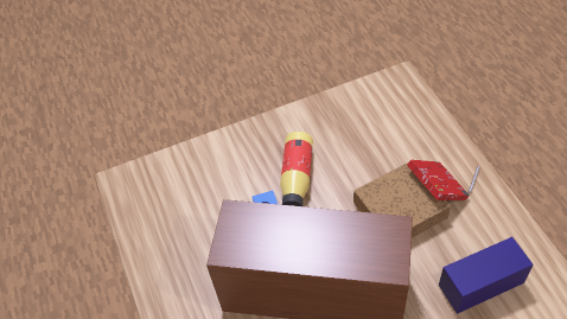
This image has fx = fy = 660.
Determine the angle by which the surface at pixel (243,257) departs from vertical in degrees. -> 90
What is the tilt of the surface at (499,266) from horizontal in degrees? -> 0
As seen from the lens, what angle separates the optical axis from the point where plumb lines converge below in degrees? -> 38
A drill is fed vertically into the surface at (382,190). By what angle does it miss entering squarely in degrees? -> 0
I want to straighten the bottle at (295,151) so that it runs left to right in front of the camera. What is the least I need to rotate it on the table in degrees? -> 84
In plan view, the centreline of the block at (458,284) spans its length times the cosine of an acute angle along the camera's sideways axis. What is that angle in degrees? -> 23
